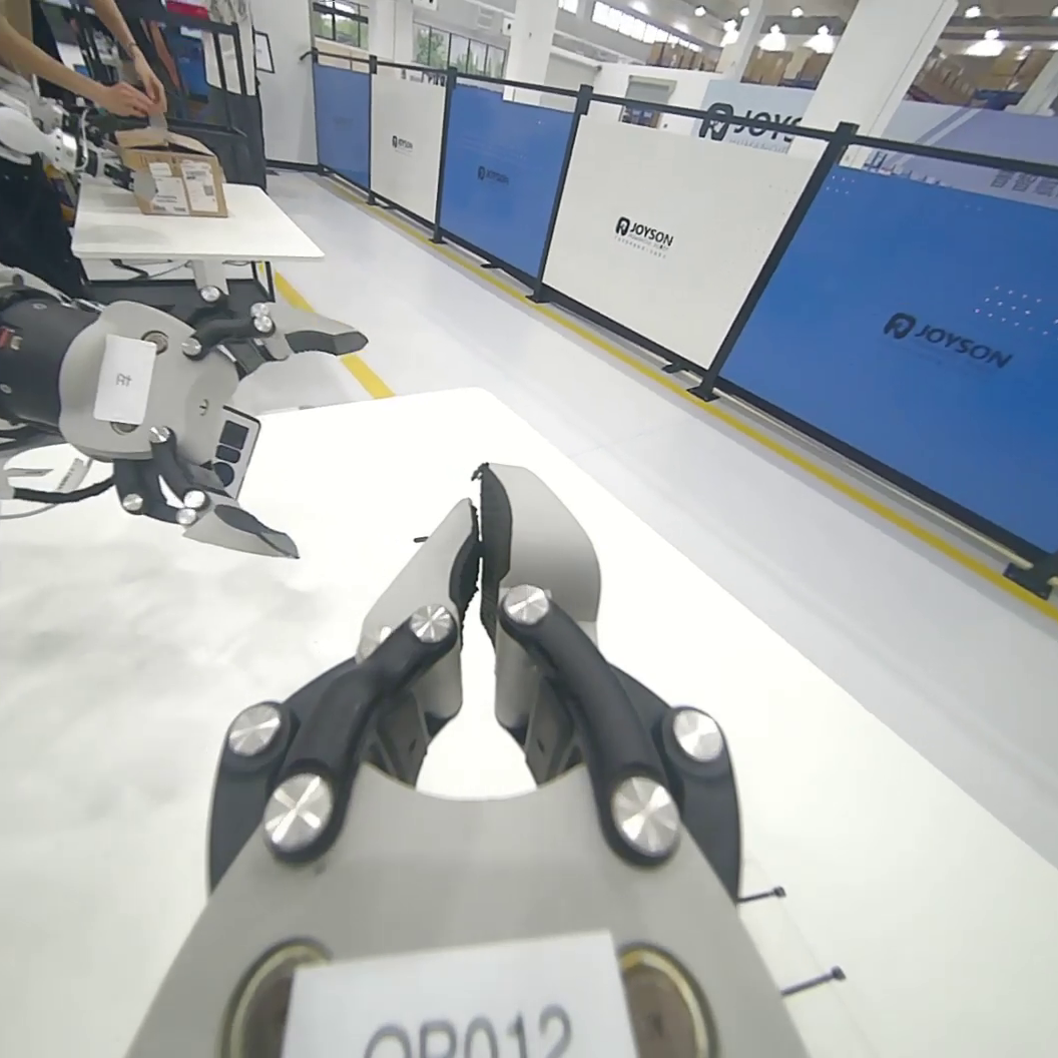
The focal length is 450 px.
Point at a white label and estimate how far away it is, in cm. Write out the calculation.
Pixel: (130, 358)
Edge pixels: (117, 421), (132, 339)
Apparent span = √((132 - 117)² + (421 - 339)²) = 83 px
Physical span ≈ 3.8 cm
Depth = focal length · physical span / apparent span = 450 · 3.8 / 83 = 20.6 cm
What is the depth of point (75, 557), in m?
0.367
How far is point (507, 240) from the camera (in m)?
3.010
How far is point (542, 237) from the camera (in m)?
2.782
